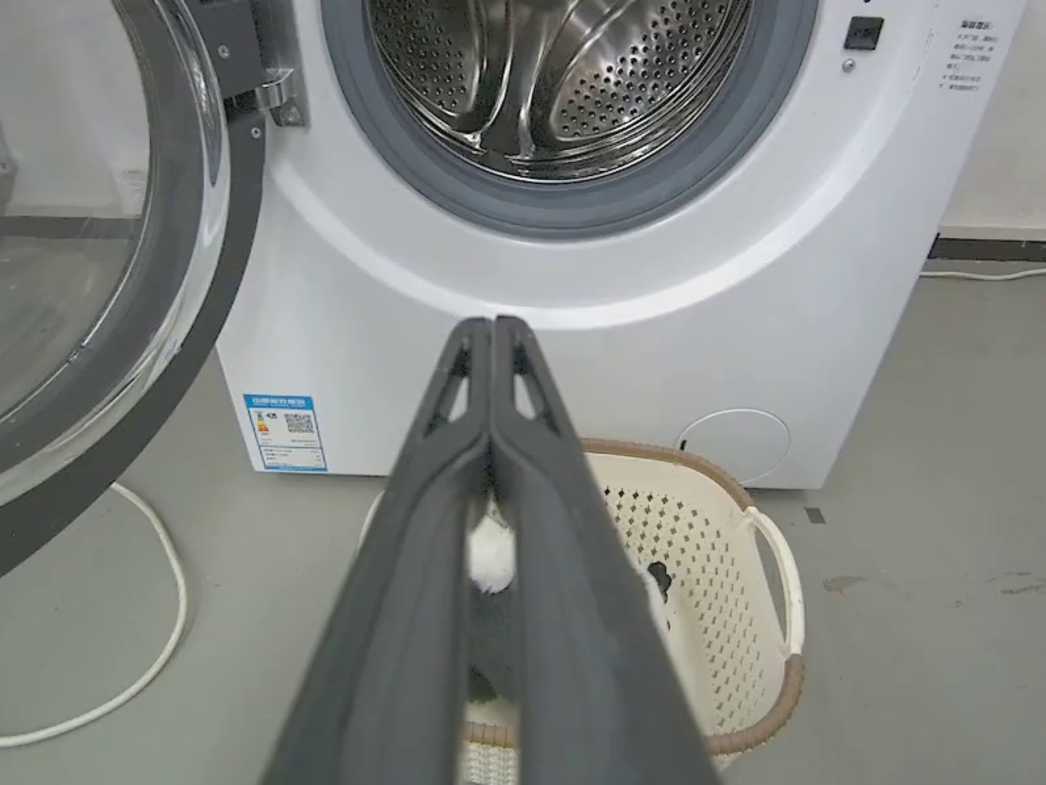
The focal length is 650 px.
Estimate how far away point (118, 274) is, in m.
0.376
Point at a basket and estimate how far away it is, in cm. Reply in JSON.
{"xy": [686, 517], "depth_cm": 56.5}
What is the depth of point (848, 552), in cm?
65.4
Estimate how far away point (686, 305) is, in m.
0.548
